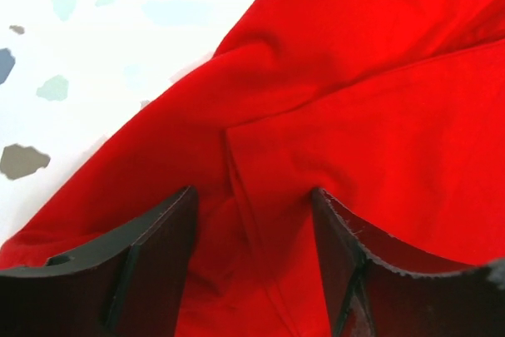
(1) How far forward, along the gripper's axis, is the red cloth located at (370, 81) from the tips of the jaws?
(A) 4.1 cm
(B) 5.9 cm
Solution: A
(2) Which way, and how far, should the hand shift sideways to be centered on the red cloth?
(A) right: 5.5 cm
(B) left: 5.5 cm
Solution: A
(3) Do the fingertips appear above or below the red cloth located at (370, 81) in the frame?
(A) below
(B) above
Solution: A
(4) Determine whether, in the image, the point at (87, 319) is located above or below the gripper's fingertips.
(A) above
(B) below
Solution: B
